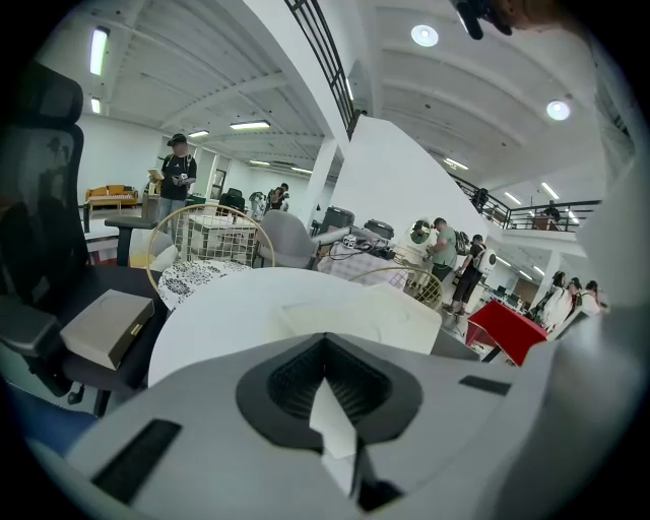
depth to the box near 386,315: 8 inches
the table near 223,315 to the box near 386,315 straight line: 9 inches
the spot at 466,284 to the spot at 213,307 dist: 152 inches
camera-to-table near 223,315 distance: 8 inches
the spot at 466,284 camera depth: 97 inches
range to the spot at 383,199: 132 inches
